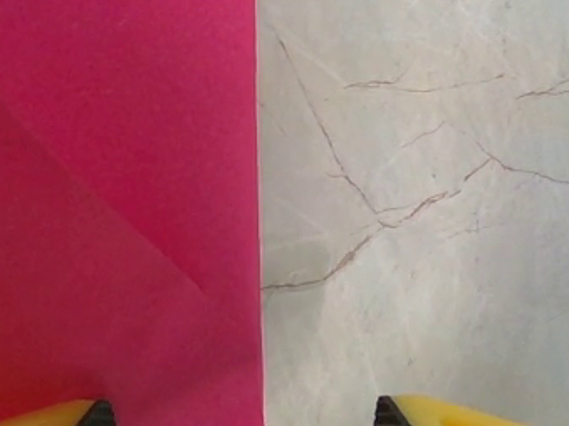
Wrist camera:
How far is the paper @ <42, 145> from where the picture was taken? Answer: 8.0 cm
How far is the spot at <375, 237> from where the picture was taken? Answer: 12.5 cm
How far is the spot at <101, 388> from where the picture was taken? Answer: 9.2 cm
